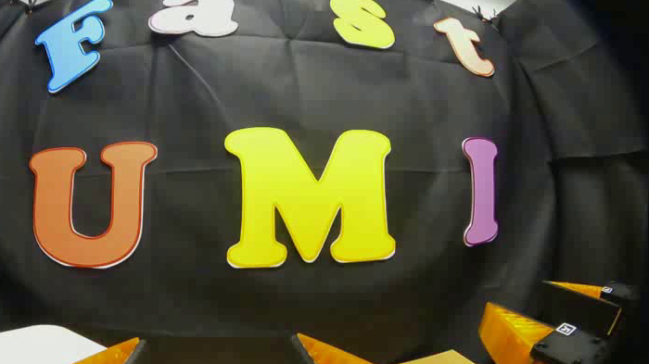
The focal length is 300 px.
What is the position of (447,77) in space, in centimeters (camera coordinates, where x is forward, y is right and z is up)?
(70.1, 34.8, 31.3)

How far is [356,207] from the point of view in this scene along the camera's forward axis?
582 millimetres

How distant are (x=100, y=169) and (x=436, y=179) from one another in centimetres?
71.8

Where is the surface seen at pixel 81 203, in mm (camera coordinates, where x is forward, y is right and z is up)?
(445, -480, -36)

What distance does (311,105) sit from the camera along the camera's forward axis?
2.042ft

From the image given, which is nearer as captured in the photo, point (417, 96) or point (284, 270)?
point (284, 270)

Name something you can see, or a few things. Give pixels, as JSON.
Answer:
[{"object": "white garbage bin", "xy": [17, 355]}]

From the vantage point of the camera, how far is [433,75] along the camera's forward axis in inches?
27.67

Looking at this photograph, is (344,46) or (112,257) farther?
(344,46)

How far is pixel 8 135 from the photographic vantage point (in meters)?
0.393

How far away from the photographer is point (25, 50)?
437mm

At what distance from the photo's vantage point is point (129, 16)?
56.9cm

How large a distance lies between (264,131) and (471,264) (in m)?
0.596

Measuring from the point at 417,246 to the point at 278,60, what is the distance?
0.551m

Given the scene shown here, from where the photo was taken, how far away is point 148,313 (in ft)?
1.454

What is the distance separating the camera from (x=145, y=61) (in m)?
0.558

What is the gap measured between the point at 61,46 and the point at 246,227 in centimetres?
75.0
